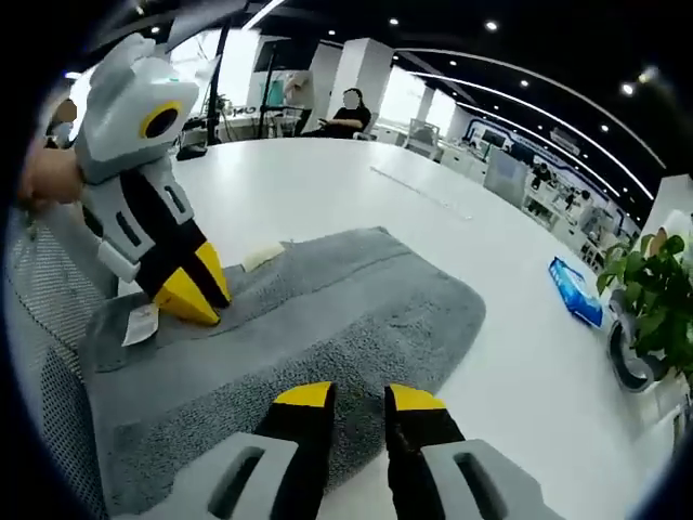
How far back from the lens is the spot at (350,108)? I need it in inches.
70.9 inches.
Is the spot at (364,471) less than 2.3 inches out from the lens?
No.
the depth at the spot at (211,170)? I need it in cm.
37.8 centimetres.
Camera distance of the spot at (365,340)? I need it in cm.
15.2 centimetres.
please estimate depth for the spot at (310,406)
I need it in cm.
8.0 centimetres.
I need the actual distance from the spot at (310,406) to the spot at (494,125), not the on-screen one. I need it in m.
6.733 metres.
